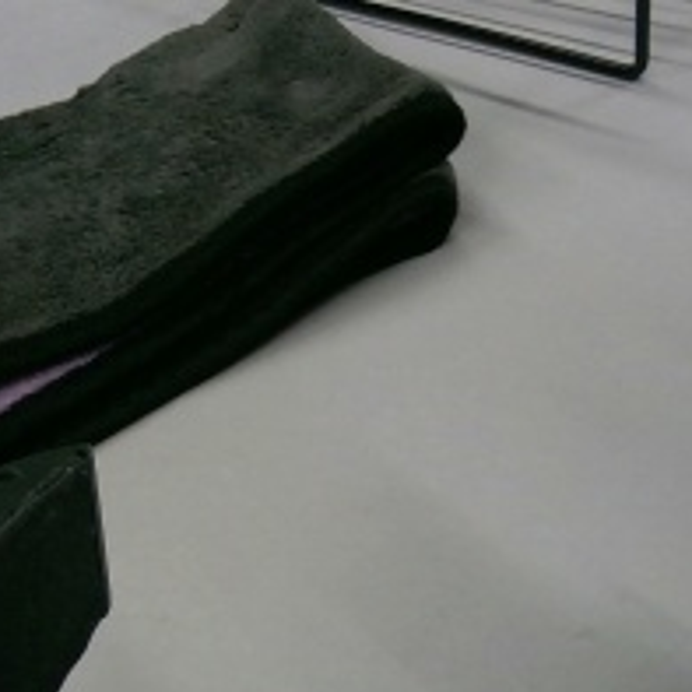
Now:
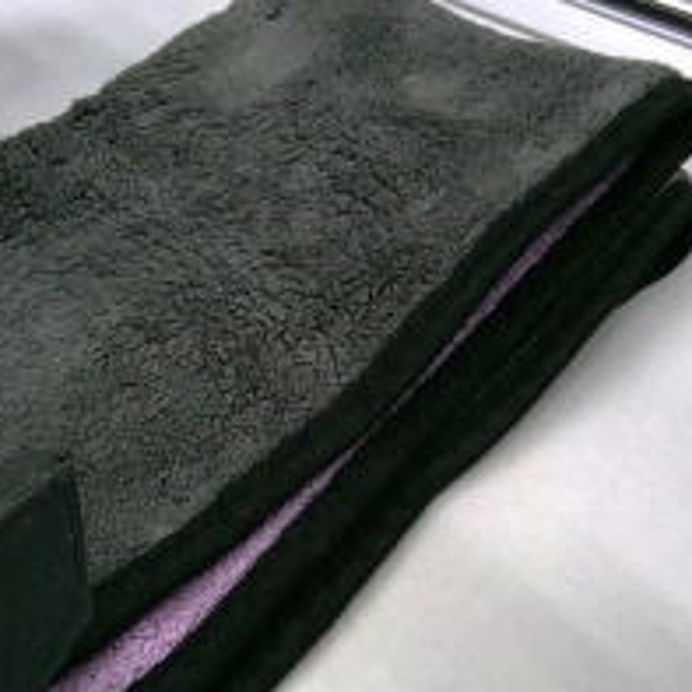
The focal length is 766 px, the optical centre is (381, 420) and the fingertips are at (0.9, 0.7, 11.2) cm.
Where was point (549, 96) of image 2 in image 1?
[351, 100]
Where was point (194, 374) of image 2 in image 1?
[31, 272]
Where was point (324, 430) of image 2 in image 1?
[87, 325]
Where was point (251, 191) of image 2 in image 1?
[139, 151]
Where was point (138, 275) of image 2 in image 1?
[39, 209]
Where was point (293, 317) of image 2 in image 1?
[111, 252]
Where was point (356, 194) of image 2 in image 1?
[201, 163]
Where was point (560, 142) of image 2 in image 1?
[337, 137]
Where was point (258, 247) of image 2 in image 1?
[121, 194]
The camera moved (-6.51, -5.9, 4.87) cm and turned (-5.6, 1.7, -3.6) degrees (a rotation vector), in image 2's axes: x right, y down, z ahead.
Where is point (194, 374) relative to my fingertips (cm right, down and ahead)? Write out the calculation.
In image 1: (31, 272)
Lens distortion: small
With the camera's turn undone = (31, 272) rotated by (5.6, -1.7, 3.6) degrees = (6, 166)
Shift in y = 166 - 374 = -208 px
Pixels from centre = 166 - 420 = -254 px
Depth = (focal length · move down - pixels from centre · move ahead) / shift = (766 · (-5.9) - (-254) · 4.87) / (-208) = (-4519.4 - (-1236.98)) / (-208) = -3282.42 / (-208) = 15.8 cm
Right of the camera = (x - centre x) · depth / focal length = (194 - 381) · 15.8 / 766 = -3.9 cm
Down from the camera = (y - centre y) · depth / focal length = (374 - 420) · 15.8 / 766 = -0.9 cm
From the fingertips = (right, down, depth) - fingertips = (-3.9, -0.9, 15.8) - (0.9, 0.7, 11.2) = (-4.8, -1.6, 4.6) cm
Between the fingers? no
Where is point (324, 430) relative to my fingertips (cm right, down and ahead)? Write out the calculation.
In image 1: (87, 325)
Lens distortion: small
With the camera's turn undone = (87, 325) rotated by (5.6, -1.7, 3.6) degrees = (64, 226)
Shift in x = 64 - 324 = -260 px
Pixels from centre = 64 - 381 = -317 px
Depth = (focal length · move right - pixels from centre · move ahead) / shift = (766 · (-6.51) - (-317) · 4.87) / (-260) = (-4986.66 - (-1543.79)) / (-260) = -3442.87 / (-260) = 13.2 cm
Right of the camera = (x - centre x) · depth / focal length = (324 - 381) · 13.2 / 766 = -1.0 cm
Down from the camera = (y - centre y) · depth / focal length = (430 - 420) · 13.2 / 766 = 0.2 cm
From the fingertips = (right, down, depth) - fingertips = (-1.0, 0.2, 13.2) - (0.9, 0.7, 11.2) = (-1.9, -0.5, 2.0) cm
Between the fingers? no
